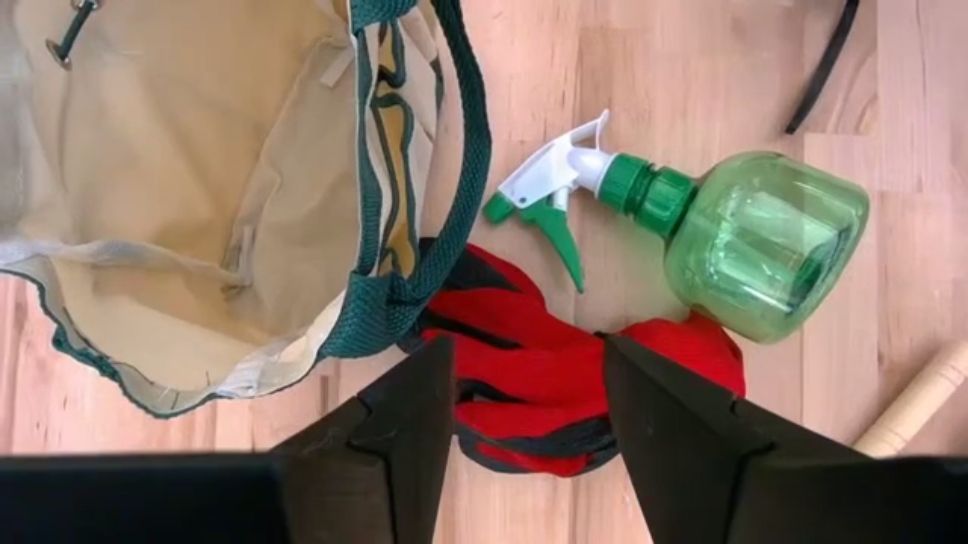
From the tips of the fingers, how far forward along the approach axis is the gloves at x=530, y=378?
Roughly 0.104 meters ahead of the tips.
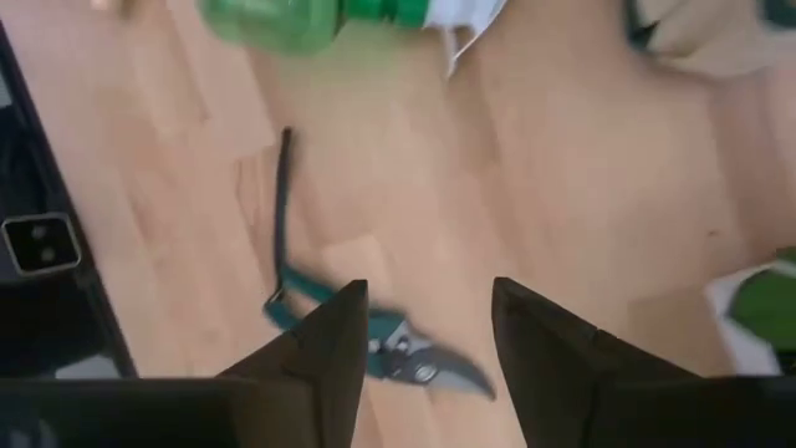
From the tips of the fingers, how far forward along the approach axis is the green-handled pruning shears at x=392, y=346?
Roughly 0.126 meters ahead of the tips.
